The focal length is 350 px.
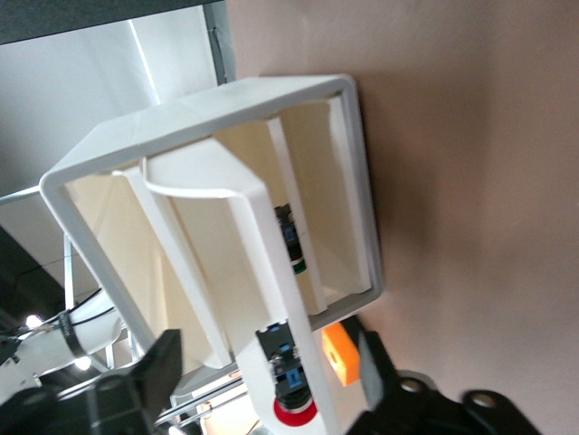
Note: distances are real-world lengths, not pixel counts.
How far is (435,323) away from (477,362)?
55 millimetres

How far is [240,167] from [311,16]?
258 mm

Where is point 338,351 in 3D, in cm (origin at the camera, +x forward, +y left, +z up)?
(54.2, -7.2, -20.1)

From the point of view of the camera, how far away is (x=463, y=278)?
0.994 ft

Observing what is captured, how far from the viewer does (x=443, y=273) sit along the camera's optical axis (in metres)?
0.327

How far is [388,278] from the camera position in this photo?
436 millimetres

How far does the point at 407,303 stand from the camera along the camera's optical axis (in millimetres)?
412

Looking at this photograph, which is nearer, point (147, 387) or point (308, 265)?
point (147, 387)

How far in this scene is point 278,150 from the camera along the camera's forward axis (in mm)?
342

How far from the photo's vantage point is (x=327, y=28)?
1.200 ft

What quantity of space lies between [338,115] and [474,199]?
15.8 cm

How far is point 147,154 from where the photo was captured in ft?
0.966

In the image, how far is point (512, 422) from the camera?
0.091m

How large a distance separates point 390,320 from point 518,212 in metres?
0.282

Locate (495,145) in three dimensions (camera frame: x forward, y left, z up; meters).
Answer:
(0.228, -0.133, 0.050)

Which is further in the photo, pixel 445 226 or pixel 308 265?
pixel 308 265

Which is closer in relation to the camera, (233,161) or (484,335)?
(233,161)
